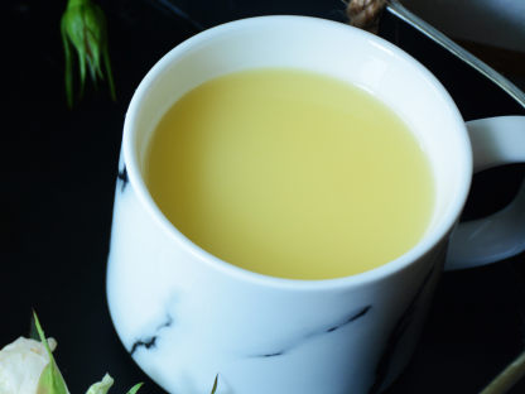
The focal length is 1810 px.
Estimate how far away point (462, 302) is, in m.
0.489
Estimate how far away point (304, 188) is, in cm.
44.8
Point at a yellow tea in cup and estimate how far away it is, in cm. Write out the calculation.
Position in the image: (289, 174)
Endpoints: (148, 147), (430, 202)
Apparent span = √((430 - 148)² + (202 - 147)²) = 287 px
True span ≈ 7.2 cm
Distance from the camera = focal length × true span / apparent span = 1810 × 7.2 / 287 = 45.4 cm
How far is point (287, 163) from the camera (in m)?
0.453
